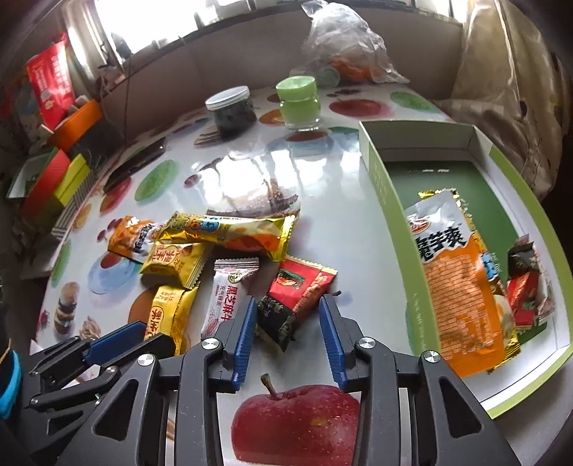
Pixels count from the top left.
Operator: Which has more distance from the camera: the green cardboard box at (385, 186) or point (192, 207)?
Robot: point (192, 207)
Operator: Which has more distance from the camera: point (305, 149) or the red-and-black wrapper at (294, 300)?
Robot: point (305, 149)
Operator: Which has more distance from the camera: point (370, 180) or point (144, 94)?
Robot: point (144, 94)
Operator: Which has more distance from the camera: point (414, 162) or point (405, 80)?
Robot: point (405, 80)
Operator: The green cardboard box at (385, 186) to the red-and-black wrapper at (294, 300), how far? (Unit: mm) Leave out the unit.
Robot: 98
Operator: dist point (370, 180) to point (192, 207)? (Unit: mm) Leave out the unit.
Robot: 180
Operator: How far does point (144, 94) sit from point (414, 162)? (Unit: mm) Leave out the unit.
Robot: 672
